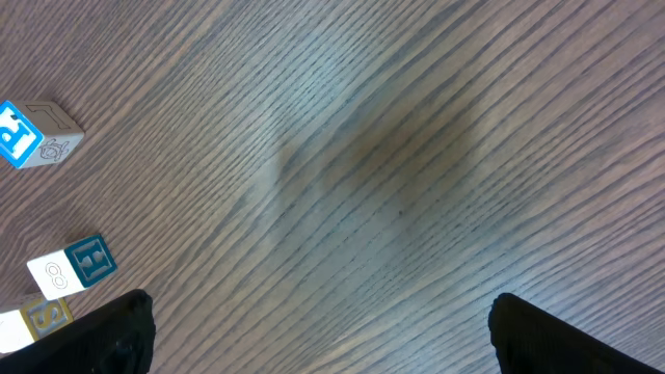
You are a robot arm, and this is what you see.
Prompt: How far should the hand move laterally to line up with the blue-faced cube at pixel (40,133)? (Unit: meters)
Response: 0.177 to the left

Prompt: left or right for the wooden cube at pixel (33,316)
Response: left

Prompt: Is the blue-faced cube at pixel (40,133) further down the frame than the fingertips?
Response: no

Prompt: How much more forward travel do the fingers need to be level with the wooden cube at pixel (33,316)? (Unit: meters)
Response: 0.105

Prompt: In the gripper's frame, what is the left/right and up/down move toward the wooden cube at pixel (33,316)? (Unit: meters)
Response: 0.212 to the left, 0.113 down

